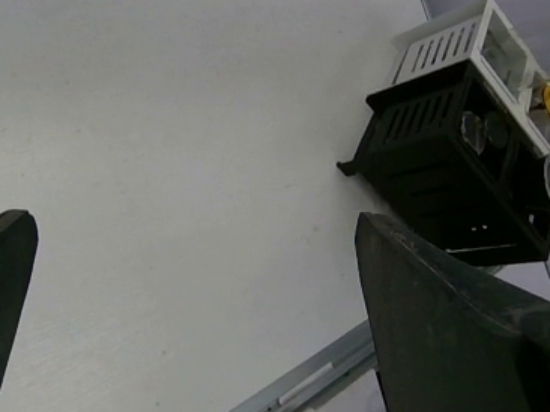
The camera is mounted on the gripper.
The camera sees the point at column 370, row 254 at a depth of 0.142 m.
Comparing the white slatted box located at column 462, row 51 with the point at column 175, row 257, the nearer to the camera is the point at column 175, row 257.
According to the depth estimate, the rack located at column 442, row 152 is 0.559 m from the camera.
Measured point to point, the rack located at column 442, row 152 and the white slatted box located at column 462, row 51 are 0.136 m apart.
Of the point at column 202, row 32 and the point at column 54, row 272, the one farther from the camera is the point at column 202, row 32.
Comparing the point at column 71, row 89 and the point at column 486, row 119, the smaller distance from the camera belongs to the point at column 71, row 89.
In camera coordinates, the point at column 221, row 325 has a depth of 0.503 m.
